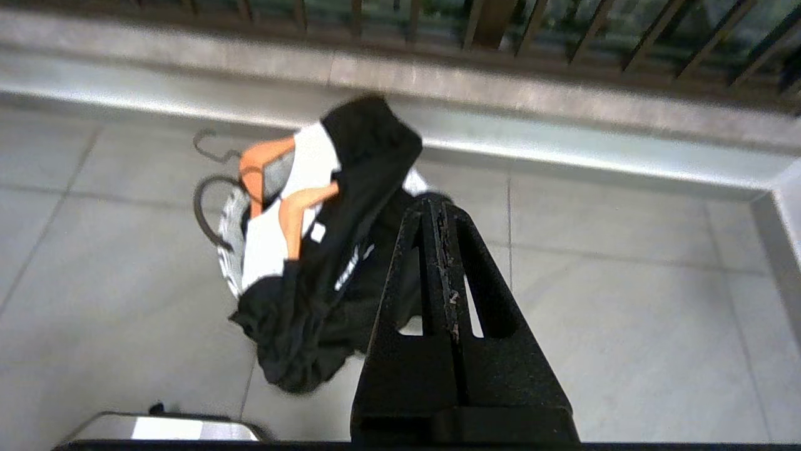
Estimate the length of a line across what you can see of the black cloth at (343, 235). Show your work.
Actual span ≈ 51.5 cm
Edges: (275, 383), (397, 119)
Apparent span = sqrt((397 - 275)^2 + (383 - 119)^2) = 291 px
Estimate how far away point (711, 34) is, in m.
0.82
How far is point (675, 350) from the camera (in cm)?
102.3
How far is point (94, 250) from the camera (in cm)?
99.4
